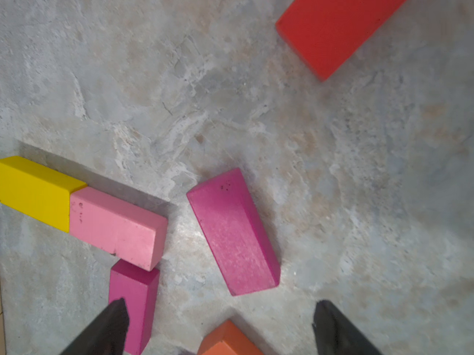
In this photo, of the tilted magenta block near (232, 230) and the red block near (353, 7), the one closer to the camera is the red block.
